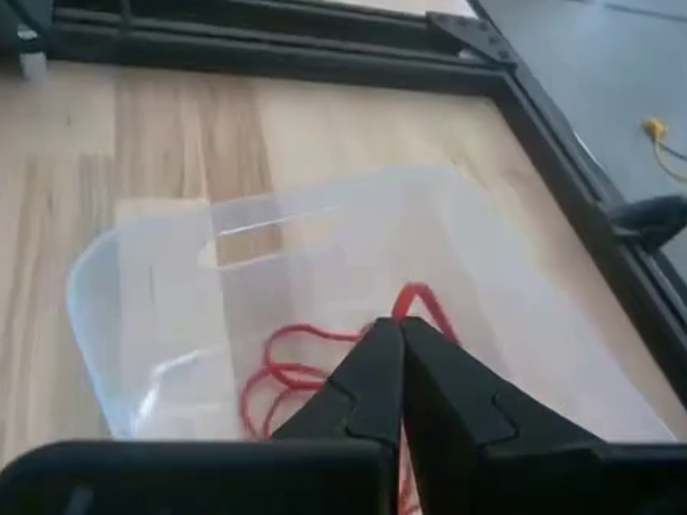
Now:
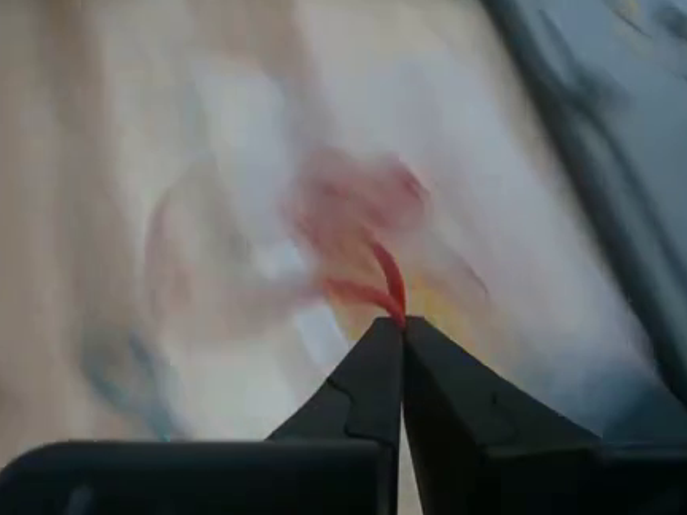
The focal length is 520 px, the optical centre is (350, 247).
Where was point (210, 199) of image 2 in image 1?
[61, 400]
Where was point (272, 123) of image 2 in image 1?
[187, 277]
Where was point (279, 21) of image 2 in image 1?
[220, 147]
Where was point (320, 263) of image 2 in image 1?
hidden
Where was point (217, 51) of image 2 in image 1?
[125, 185]
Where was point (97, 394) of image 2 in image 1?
out of view
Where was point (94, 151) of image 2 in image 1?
out of view
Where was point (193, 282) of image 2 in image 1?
out of view
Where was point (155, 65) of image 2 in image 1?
[29, 206]
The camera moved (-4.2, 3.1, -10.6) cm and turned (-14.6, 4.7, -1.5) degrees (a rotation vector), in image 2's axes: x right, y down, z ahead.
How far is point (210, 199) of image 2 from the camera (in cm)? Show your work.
Match in image 1: (61, 400)
Lens distortion: small
With the camera's turn undone = (61, 400) rotated by (14.6, -4.7, 1.5) degrees = (13, 259)
Parallax in x = 13 − 210 = -197 px
Pixels from centre = 13 − 350 = -337 px
Depth = (focal length × move right − pixels from centre × move ahead) / parallax = (520 × (-4.2) − (-337) × (-10.6)) / (-197) = (-2184 − 3572.2) / (-197) = -5756.2 / (-197) = 29.2 cm
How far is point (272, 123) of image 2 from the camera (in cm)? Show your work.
Match in image 1: (187, 277)
Lens distortion: small
With the camera's turn undone = (187, 277) rotated by (14.6, -4.7, 1.5) degrees = (136, 137)
Parallax in x = 136 − 272 = -136 px
Pixels from centre = 136 − 350 = -214 px
Depth = (focal length × move right − pixels from centre × move ahead) / parallax = (520 × (-4.2) − (-214) × (-10.6)) / (-136) = (-2184 − 2268.4) / (-136) = -4452.4 / (-136) = 32.7 cm
